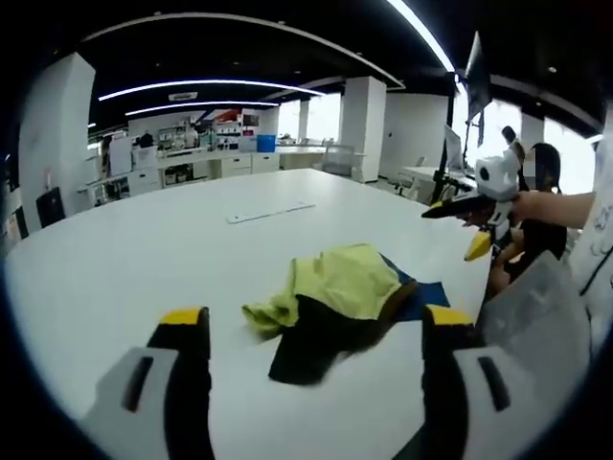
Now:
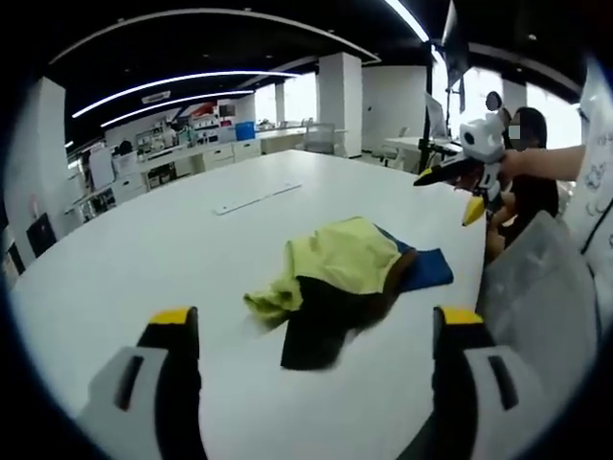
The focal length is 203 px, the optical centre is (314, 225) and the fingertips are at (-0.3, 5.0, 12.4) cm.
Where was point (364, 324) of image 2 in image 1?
[356, 347]
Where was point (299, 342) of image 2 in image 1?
[290, 357]
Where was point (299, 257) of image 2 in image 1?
[301, 276]
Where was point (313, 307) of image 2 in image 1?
[308, 325]
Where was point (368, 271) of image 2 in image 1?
[367, 298]
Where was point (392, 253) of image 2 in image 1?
[392, 282]
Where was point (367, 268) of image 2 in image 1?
[366, 295]
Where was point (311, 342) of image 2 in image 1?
[303, 359]
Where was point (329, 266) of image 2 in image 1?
[330, 289]
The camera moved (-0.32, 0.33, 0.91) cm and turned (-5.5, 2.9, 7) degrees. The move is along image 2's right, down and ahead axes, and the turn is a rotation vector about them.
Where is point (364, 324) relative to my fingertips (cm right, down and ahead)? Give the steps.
In image 1: (356, 347)
Lens distortion: too large to triangulate
Estimated depth ≈ 22.9 cm
Right of the camera ≈ 6.3 cm
Down from the camera ≈ 12.4 cm
Offset = (right, down, depth) − fingertips = (6.3, 12.4, 22.9) − (-0.3, 5.0, 12.4) = (6.6, 7.4, 10.5) cm
Between the fingers? no
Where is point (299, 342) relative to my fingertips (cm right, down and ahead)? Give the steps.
In image 1: (290, 357)
Lens distortion: too large to triangulate
Estimated depth ≈ 20.4 cm
Right of the camera ≈ -1.8 cm
Down from the camera ≈ 13.4 cm
Offset = (right, down, depth) − fingertips = (-1.8, 13.4, 20.4) − (-0.3, 5.0, 12.4) = (-1.5, 8.4, 8.0) cm
Between the fingers? no
